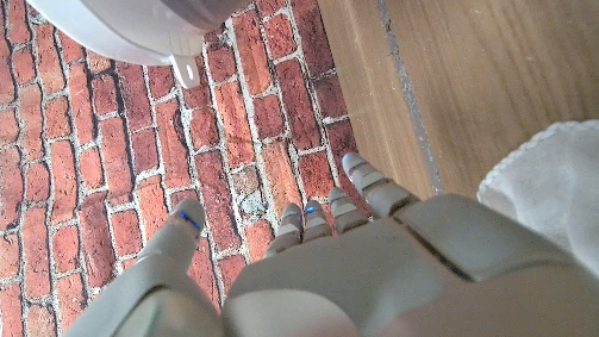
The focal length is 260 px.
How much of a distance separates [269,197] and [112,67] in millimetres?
459

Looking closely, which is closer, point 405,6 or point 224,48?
point 405,6

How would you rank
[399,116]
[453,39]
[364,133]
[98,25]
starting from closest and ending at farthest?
[98,25]
[453,39]
[399,116]
[364,133]

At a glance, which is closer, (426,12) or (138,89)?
(426,12)

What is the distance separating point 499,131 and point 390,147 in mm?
184

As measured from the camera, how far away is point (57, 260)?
507 mm

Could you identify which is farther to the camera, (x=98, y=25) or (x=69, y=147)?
(x=69, y=147)

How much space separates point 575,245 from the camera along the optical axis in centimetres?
12.1

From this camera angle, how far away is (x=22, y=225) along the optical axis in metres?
0.522

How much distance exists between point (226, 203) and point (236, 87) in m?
0.228

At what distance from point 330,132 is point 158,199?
375 millimetres

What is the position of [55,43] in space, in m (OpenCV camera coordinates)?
(-0.591, -0.278, 0.588)

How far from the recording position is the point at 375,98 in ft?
1.145

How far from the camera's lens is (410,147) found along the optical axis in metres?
0.284

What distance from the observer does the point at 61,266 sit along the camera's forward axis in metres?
0.505

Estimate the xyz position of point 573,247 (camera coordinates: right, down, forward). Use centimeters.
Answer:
(11.3, 3.0, 12.2)

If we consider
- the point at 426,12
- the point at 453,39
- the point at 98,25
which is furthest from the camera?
the point at 426,12

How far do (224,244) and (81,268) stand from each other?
305 mm

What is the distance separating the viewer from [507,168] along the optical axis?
0.466 ft

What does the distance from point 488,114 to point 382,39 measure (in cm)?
15.3

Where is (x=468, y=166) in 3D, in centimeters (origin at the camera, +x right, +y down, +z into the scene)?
(11.6, -0.1, 19.6)

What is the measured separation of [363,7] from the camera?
0.317m

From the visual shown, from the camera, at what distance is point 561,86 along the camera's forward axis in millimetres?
121
